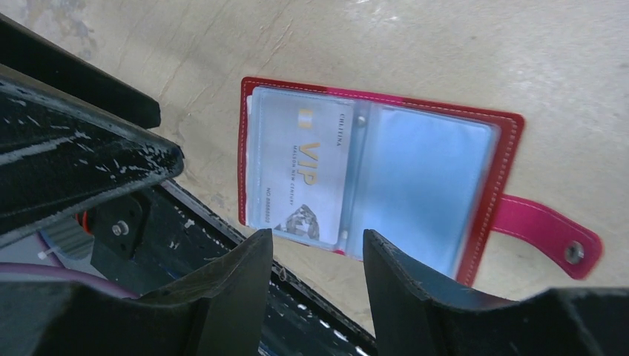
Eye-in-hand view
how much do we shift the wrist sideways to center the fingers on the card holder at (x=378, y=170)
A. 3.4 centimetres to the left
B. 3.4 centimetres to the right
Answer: B. 3.4 centimetres to the right
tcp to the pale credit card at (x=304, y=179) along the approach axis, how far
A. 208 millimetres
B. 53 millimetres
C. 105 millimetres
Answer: B. 53 millimetres
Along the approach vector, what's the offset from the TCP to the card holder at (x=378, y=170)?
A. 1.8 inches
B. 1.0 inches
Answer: A. 1.8 inches
